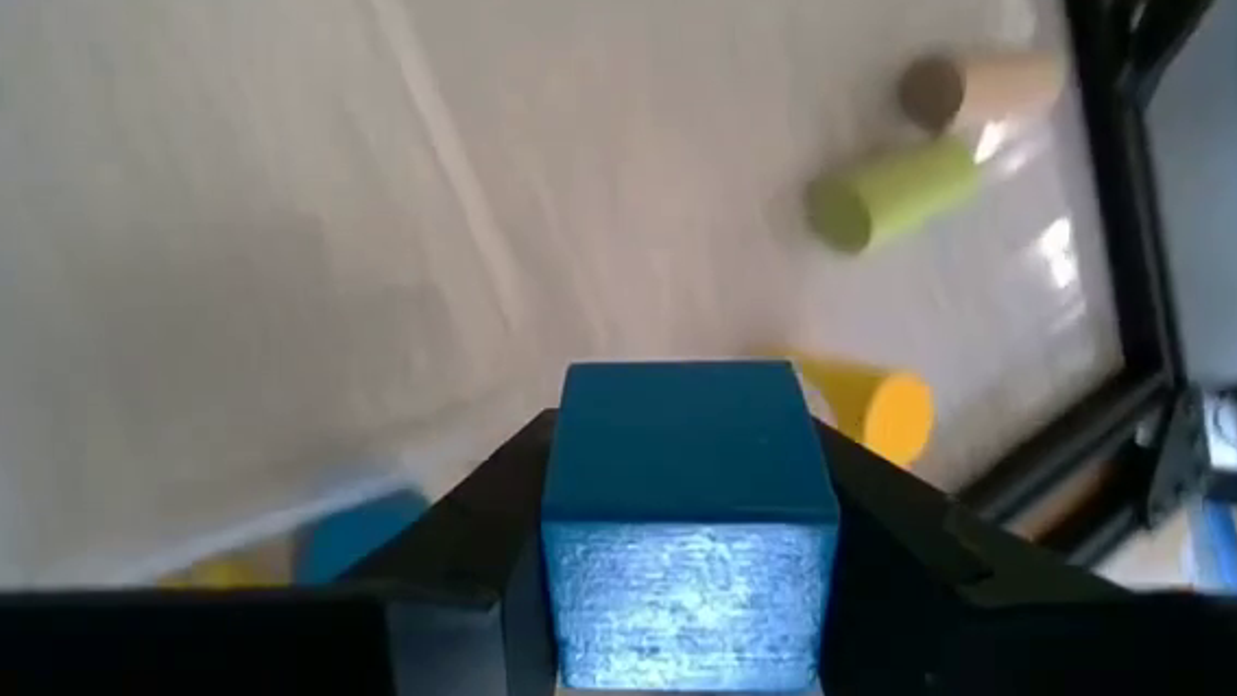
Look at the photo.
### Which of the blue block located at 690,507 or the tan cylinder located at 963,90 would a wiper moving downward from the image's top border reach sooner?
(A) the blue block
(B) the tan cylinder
(B)

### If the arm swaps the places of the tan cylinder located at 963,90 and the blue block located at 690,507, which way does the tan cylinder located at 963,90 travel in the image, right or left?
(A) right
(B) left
(B)

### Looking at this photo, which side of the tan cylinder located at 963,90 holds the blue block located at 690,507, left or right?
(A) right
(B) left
(B)

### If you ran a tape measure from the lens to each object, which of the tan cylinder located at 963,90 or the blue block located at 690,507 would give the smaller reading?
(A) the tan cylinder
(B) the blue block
(B)

